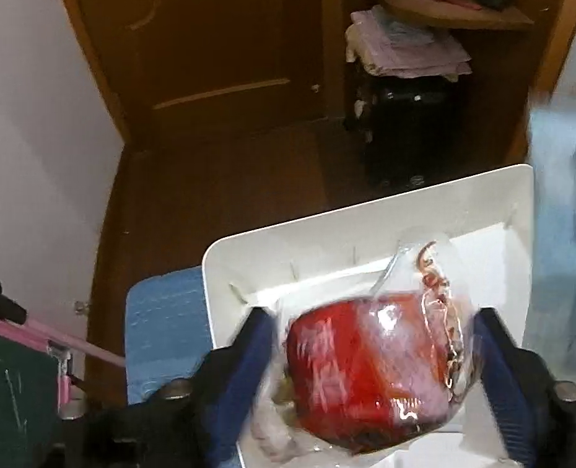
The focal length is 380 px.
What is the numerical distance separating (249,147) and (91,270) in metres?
0.734

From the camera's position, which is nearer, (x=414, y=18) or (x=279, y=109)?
(x=414, y=18)

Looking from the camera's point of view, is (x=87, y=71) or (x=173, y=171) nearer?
(x=87, y=71)

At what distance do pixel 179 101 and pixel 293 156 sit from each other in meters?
0.488

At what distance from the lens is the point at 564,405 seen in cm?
5.8

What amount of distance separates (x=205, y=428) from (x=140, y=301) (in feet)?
1.107

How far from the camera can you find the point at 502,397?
73mm

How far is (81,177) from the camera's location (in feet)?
3.649

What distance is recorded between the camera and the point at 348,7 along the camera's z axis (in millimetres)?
1068

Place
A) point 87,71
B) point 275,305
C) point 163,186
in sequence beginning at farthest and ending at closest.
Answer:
point 163,186 → point 87,71 → point 275,305

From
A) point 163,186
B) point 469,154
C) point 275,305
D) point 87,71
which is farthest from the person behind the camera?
point 163,186

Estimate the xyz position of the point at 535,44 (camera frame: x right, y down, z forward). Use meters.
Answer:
(0.476, -0.383, 0.572)

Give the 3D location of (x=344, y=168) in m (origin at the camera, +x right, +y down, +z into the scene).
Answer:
(0.196, -0.229, 1.312)

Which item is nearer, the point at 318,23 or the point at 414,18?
the point at 414,18

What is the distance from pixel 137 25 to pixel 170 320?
1.119m

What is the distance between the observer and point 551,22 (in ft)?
1.648

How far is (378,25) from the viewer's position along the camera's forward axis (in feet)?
3.137

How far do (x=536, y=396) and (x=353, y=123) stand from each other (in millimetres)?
1362

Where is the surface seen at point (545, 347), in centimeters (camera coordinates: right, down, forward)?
(11.8, 5.6, 14.4)

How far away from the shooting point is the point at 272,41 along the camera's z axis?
1187 mm

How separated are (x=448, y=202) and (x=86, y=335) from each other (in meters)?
1.083

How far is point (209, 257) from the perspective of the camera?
0.968ft

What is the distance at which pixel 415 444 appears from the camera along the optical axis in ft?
0.871
